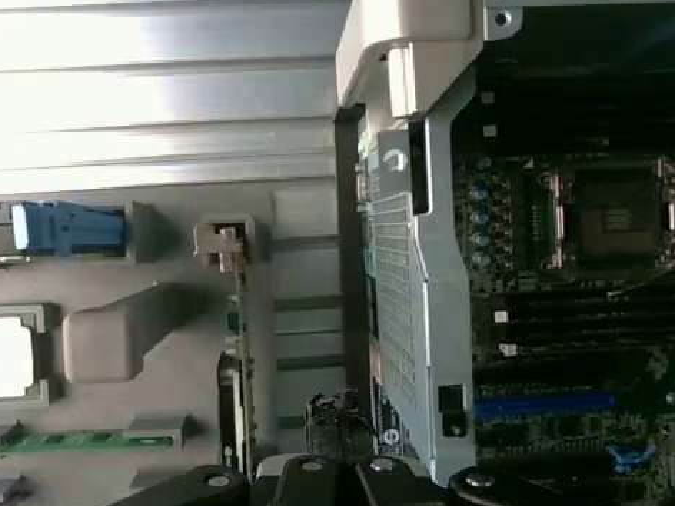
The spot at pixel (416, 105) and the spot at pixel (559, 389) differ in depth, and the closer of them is the spot at pixel (416, 105).
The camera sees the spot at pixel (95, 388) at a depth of 35.7 cm.
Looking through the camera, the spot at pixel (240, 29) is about 36.2 cm away.
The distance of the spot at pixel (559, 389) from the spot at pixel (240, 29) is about 31.3 cm.
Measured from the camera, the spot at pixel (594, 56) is 32.8 cm away.
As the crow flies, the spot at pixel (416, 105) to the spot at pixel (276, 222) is 17.9 cm.
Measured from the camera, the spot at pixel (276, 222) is 37.0 cm away.
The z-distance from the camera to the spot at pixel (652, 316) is 37.2 cm.
